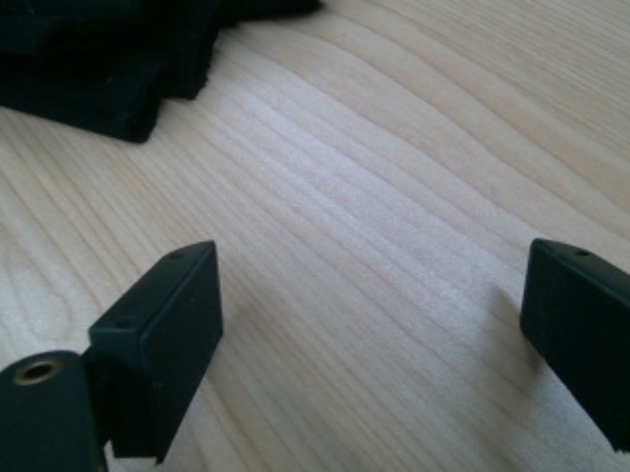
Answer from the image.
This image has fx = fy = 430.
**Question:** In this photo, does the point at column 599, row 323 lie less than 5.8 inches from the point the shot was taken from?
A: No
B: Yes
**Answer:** B

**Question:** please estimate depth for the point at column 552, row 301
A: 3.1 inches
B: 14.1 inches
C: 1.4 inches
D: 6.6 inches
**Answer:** A

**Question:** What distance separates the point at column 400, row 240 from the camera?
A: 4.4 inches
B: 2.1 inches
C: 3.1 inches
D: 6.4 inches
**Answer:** A

